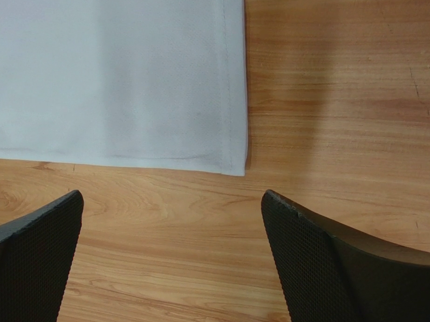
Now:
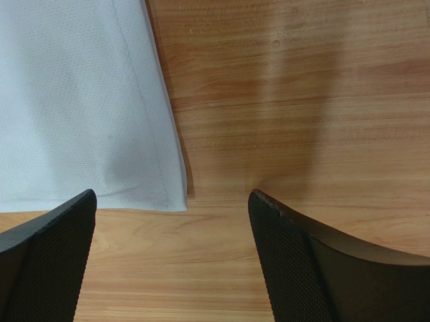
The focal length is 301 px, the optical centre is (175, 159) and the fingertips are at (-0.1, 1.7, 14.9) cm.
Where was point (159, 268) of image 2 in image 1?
[202, 239]
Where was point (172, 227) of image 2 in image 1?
[221, 204]
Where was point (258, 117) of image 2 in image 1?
[296, 125]
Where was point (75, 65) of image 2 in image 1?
[188, 61]
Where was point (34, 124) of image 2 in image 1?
[145, 98]
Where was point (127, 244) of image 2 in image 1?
[182, 215]
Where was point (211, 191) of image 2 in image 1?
[256, 177]
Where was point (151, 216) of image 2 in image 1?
[207, 193]
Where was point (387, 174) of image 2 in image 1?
[385, 178]
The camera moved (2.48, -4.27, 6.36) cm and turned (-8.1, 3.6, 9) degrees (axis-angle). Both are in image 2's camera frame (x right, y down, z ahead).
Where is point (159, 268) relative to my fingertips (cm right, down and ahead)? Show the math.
Match in image 1: (202, 239)
Lens distortion: small
Corrected for the turn = (202, 239) rotated by (8.1, -3.6, -9) degrees = (191, 191)
Shift in y = 191 - 268 = -77 px
Pixels from centre = 191 - 159 = 32 px
Depth = (focal length · move down - pixels from centre · move ahead) / shift = (301 · (-4.27) - 32 · 6.36) / (-77) = (-1285.27 - 203.52) / (-77) = -1488.79 / (-77) = 19.3 cm
Right of the camera = (x - centre x) · depth / focal length = (159 - 175) · 19.3 / 301 = -1.0 cm
Down from the camera = (y - centre y) · depth / focal length = (268 - 159) · 19.3 / 301 = 7.0 cm
Offset = (right, down, depth) - fingertips = (-1.0, 7.0, 19.3) - (-0.1, 1.7, 14.9) = (-0.9, 5.3, 4.4) cm
Would closing now pinch that exact spot? no
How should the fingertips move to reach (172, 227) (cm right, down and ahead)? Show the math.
Match in image 1: (221, 204)
Lens distortion: small
Corrected for the turn = (221, 204) rotated by (8.1, -3.6, -9) degrees = (205, 155)
Shift in y = 155 - 227 = -72 px
Pixels from centre = 155 - 159 = -4 px
Depth = (focal length · move down - pixels from centre · move ahead) / shift = (301 · (-4.27) - (-4) · 6.36) / (-72) = (-1285.27 - (-25.44)) / (-72) = -1259.83 / (-72) = 17.5 cm
Right of the camera = (x - centre x) · depth / focal length = (172 - 175) · 17.5 / 301 = -0.2 cm
Down from the camera = (y - centre y) · depth / focal length = (227 - 159) · 17.5 / 301 = 4.0 cm
Offset = (right, down, depth) - fingertips = (-0.2, 4.0, 17.5) - (-0.1, 1.7, 14.9) = (-0.1, 2.3, 2.6) cm
Would closing now pinch that exact spot? no
